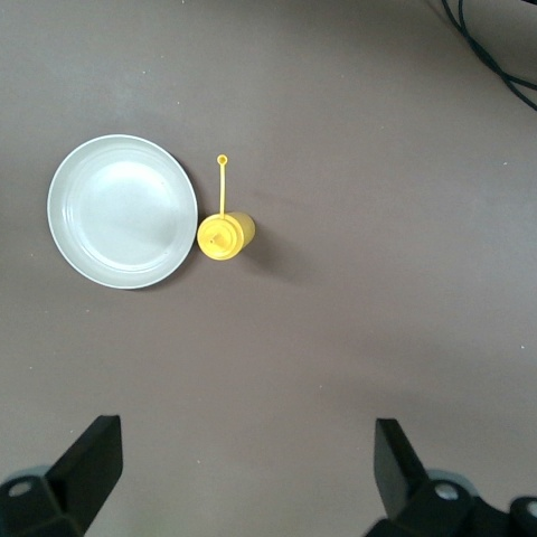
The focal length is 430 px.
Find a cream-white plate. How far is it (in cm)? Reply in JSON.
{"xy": [122, 207], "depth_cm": 57.7}
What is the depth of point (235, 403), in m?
0.617
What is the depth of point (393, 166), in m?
0.563
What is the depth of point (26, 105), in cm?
56.9
